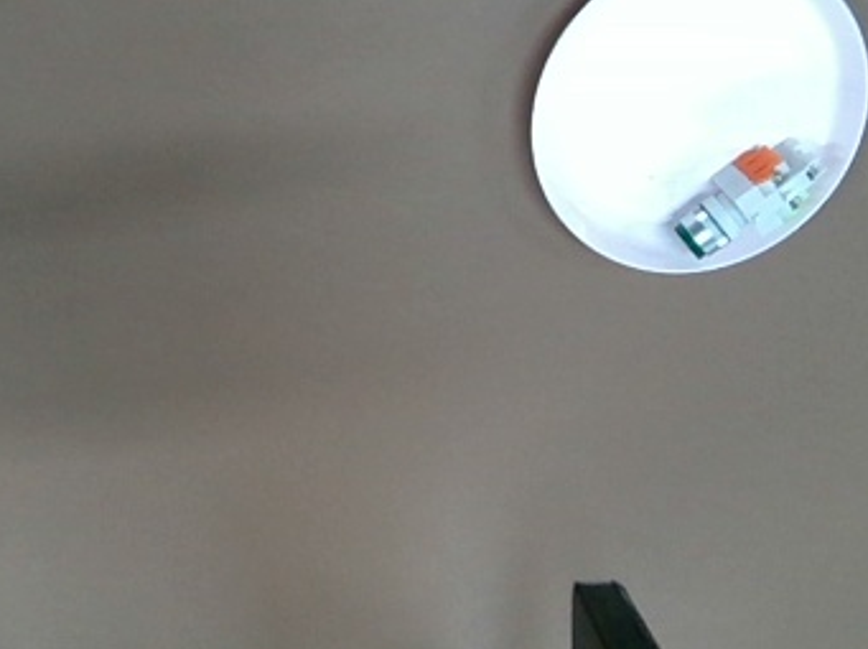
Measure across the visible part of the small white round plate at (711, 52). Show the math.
Real size ≈ 18.4 cm
Edges: (535, 108), (866, 108)
Size in the image = 866 - 535 = 331 px
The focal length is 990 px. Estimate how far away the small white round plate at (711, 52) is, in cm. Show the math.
Depth = focal length · real size / size in the image = 990 · 18.4 / 331 = 55.0 cm
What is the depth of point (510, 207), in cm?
57.1
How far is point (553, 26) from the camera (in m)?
0.530
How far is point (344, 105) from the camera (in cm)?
54.4
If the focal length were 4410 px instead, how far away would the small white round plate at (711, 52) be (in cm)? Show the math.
Depth = focal length · real size / size in the image = 4410 · 18.4 / 331 = 245.1 cm
